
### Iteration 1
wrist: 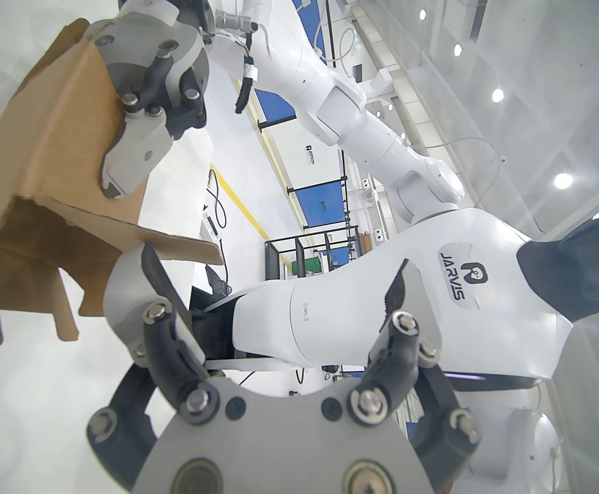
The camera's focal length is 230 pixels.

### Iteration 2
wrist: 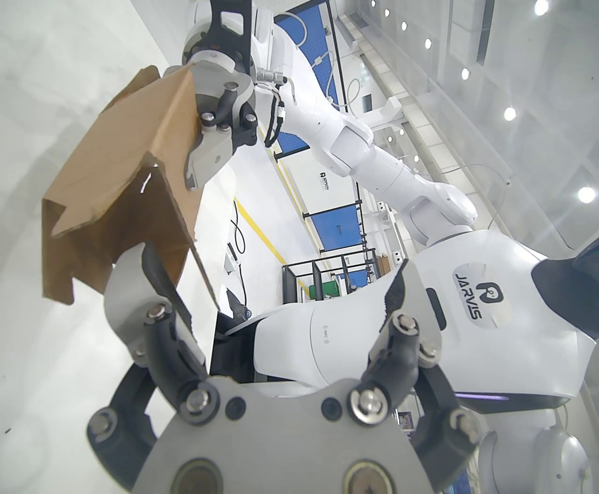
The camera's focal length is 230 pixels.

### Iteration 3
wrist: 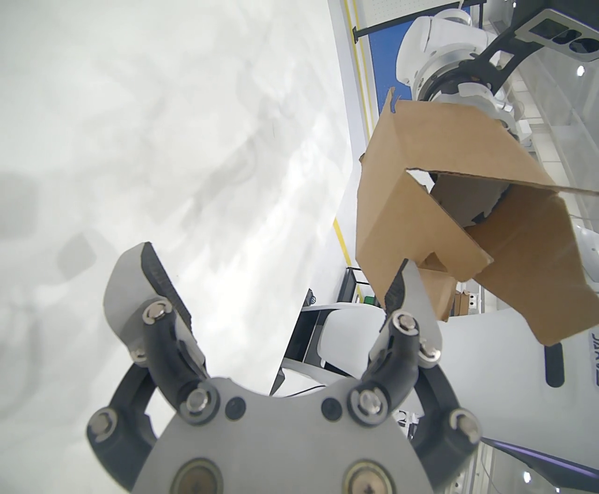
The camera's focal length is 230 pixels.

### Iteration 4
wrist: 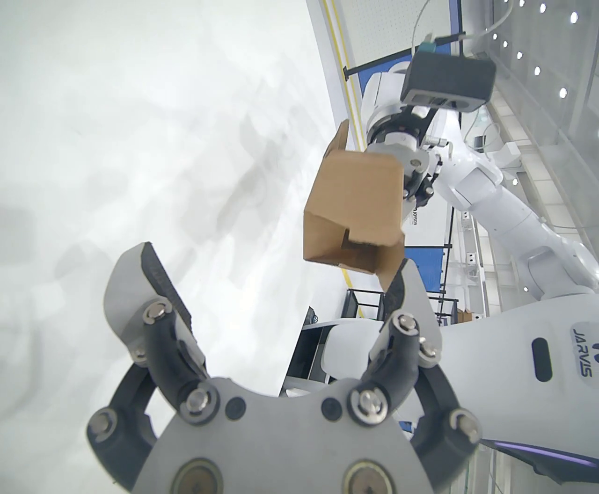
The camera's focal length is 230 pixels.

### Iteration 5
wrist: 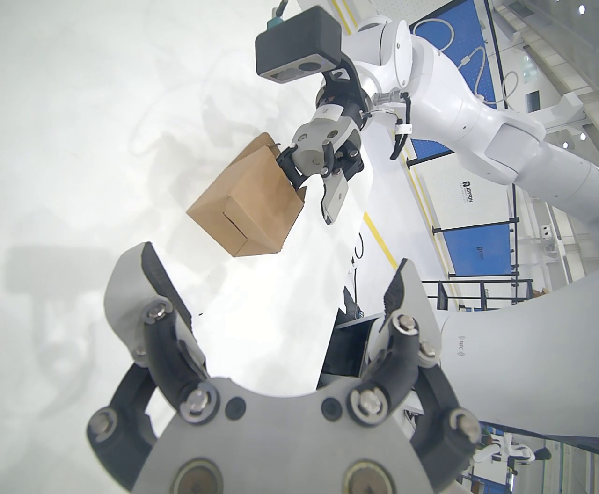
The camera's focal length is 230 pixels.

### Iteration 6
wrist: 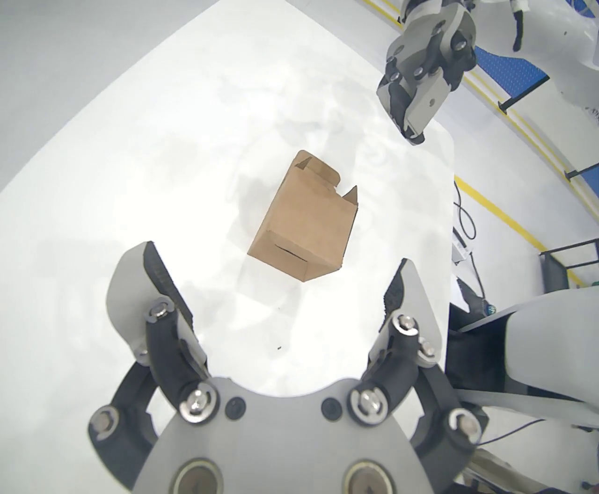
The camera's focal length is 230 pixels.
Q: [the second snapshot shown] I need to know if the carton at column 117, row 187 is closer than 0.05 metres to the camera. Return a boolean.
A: false
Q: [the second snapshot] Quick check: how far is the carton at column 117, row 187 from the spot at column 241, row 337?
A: around 0.790 metres
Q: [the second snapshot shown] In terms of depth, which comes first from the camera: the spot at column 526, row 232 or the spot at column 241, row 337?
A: the spot at column 241, row 337
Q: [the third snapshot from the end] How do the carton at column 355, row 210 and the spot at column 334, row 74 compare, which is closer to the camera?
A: the carton at column 355, row 210
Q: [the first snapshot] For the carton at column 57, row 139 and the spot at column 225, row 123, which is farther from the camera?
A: the spot at column 225, row 123
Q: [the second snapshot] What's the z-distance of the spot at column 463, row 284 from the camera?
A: around 0.329 metres
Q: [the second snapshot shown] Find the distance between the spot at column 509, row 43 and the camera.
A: around 2.368 metres
